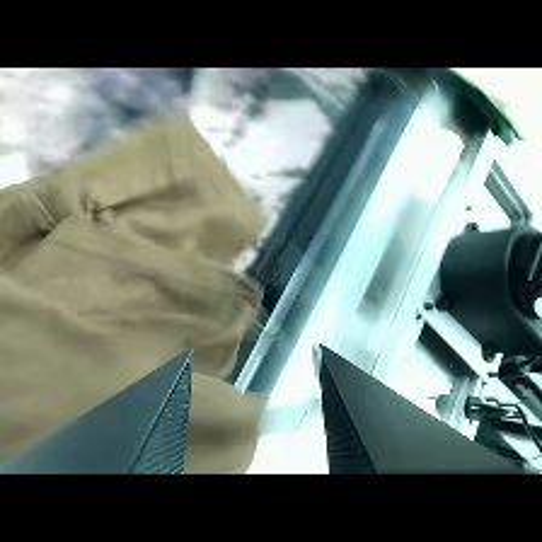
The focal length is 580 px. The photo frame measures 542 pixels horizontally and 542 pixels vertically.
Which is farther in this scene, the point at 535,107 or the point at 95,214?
the point at 535,107

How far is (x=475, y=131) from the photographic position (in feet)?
2.138

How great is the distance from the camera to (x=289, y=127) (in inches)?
20.11

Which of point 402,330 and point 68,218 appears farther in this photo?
point 402,330

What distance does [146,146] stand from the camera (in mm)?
429

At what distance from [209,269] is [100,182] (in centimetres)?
10.7

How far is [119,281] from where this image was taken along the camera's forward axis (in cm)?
41.2

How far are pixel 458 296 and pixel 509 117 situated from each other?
0.227 metres

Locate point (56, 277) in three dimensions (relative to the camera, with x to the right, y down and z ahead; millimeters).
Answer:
(-130, -2, 386)

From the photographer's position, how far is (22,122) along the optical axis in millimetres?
378

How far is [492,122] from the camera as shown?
65.7cm

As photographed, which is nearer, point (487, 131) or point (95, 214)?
point (95, 214)

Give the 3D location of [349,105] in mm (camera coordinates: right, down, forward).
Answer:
(92, -167, 553)

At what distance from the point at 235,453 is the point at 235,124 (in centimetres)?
26.4

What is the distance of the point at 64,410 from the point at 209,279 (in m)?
0.145

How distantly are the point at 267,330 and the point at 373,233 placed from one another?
0.489 ft

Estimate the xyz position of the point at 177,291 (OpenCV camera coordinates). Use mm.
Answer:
(-57, 9, 439)

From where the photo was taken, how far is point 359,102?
56.0 cm

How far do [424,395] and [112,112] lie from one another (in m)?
0.392

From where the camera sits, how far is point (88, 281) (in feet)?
1.308

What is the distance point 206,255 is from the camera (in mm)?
456
